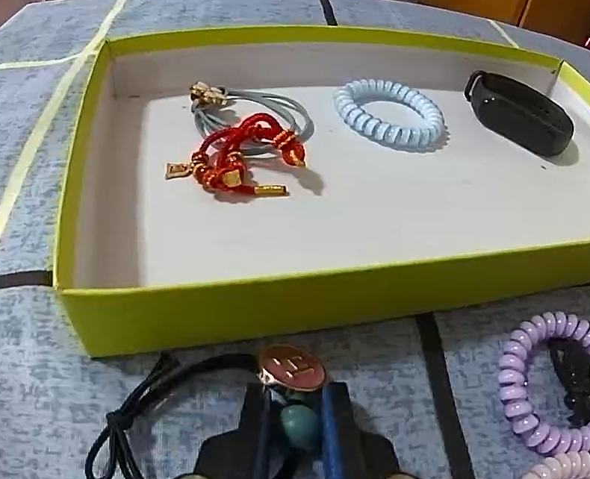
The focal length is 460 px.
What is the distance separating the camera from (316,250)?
0.16 metres

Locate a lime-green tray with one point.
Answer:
[375, 293]

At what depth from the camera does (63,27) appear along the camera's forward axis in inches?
10.74

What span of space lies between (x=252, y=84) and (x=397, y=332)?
0.15 metres

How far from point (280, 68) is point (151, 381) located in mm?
169

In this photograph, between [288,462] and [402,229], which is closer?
[288,462]

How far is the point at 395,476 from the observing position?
77mm

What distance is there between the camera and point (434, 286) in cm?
13.1

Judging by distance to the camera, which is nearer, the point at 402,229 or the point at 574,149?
the point at 402,229

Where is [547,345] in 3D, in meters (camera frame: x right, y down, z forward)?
(0.090, 0.036, 0.142)

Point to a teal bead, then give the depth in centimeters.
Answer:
(301,429), 11.2 centimeters

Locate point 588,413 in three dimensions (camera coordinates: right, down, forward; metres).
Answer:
(0.098, 0.055, 0.122)

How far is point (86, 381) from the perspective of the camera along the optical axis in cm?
11.9

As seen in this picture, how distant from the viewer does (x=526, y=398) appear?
0.402 ft

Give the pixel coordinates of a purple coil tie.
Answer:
(517,406)

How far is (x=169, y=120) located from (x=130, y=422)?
13.9 cm

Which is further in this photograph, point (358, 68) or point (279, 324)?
point (358, 68)

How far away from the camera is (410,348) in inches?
5.50

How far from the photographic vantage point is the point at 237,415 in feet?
0.39

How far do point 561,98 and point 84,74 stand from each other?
29.6cm
